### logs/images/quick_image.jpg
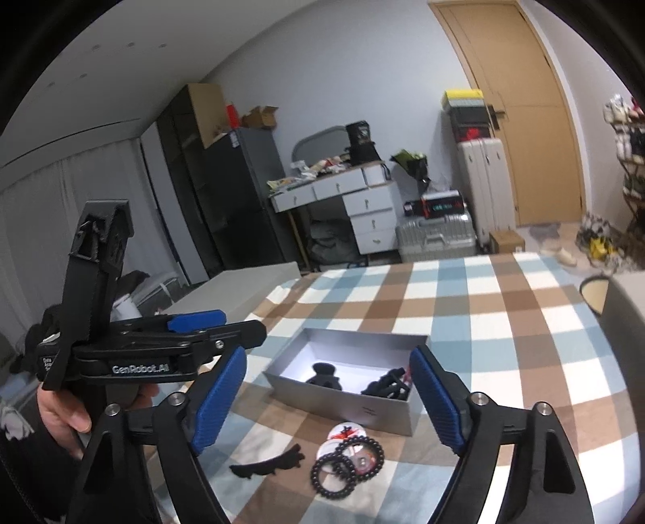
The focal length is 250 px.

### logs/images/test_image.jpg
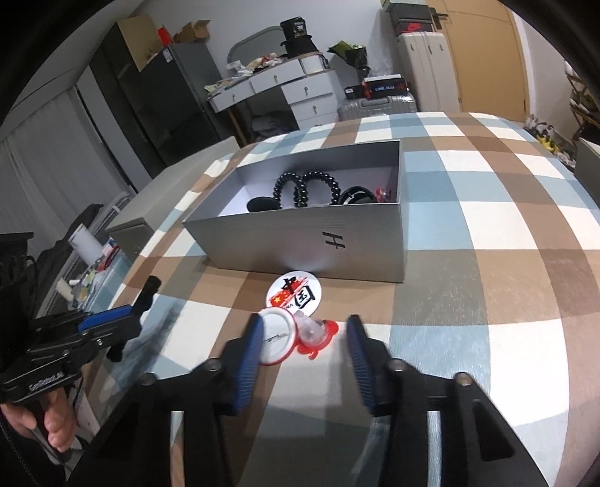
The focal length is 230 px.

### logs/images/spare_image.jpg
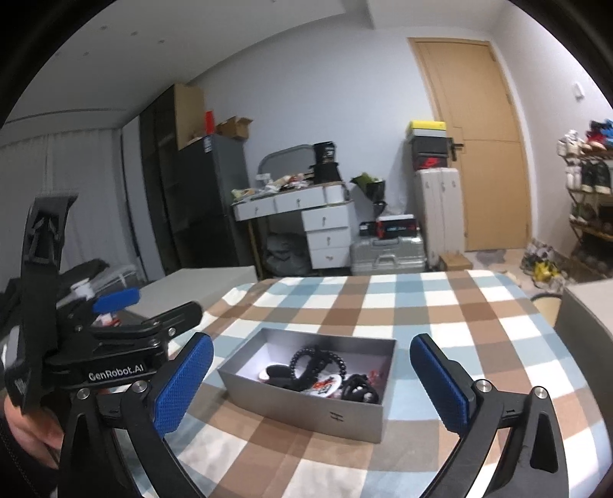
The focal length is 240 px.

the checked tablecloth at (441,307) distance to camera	38.6cm
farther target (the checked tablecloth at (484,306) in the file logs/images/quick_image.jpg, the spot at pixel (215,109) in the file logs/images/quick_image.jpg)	The spot at pixel (215,109) in the file logs/images/quick_image.jpg
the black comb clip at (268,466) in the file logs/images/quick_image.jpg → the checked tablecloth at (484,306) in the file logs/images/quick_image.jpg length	38.8cm
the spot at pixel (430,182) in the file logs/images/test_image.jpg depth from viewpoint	21.0cm
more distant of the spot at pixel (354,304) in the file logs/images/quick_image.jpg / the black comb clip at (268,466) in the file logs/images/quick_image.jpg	The spot at pixel (354,304) in the file logs/images/quick_image.jpg
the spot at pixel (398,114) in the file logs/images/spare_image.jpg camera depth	163.2cm
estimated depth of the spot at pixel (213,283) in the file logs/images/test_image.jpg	21.5cm
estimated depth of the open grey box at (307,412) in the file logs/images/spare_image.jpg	19.2cm
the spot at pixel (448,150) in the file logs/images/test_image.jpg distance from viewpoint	24.7cm
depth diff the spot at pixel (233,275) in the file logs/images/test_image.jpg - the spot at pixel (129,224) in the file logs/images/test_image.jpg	-20.6cm
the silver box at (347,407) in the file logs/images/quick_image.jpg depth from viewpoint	23.2cm
